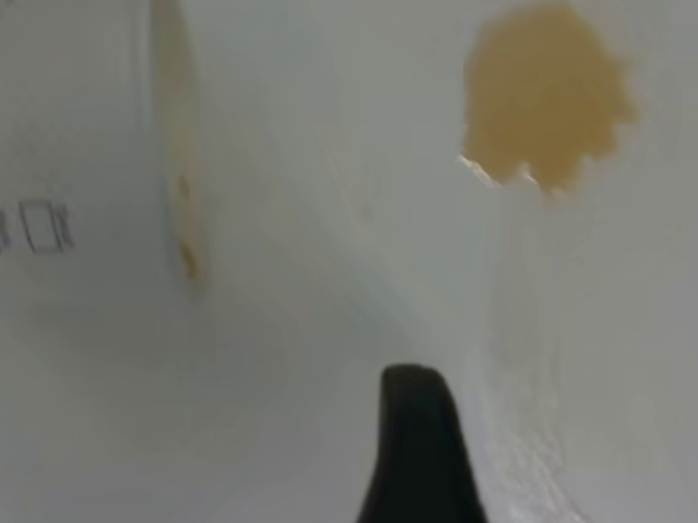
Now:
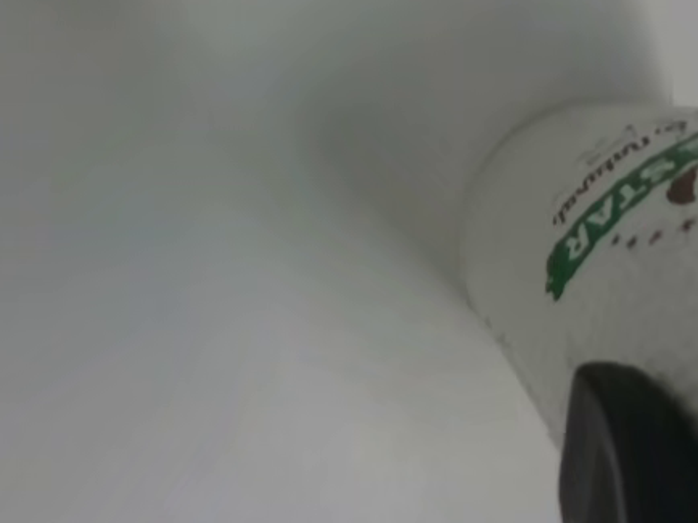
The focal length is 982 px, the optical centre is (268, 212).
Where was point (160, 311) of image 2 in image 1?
out of view
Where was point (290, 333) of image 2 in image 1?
[14, 351]
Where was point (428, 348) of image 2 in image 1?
[130, 341]
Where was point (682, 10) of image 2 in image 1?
[245, 56]
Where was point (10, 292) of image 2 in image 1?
out of view
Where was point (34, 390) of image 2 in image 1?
out of view
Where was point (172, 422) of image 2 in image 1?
out of view
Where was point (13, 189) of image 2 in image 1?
out of view
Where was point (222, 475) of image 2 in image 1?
out of view
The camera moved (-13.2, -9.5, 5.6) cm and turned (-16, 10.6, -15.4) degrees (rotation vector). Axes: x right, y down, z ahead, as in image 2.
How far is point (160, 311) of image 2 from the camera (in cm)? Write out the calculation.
Match in image 1: out of view, so can't triangulate
Depth by eye ≈ 21.1 cm
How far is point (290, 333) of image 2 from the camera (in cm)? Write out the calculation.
Match in image 1: (14, 351)
Lens distortion: small
With the camera's turn undone = (14, 351) rotated by (16, -10.6, 15.4) degrees = (-187, -27)
Parallax in x = -187 - 290 = -477 px
Pixels from centre = -187 - 268 = -455 px
Depth = (focal length · move right - pixels from centre · move ahead) / parallax = (982 · (-13.2) - (-455) · 5.6) / (-477) = (-12962.4 - (-2548)) / (-477) = -10414.4 / (-477) = 21.8 cm
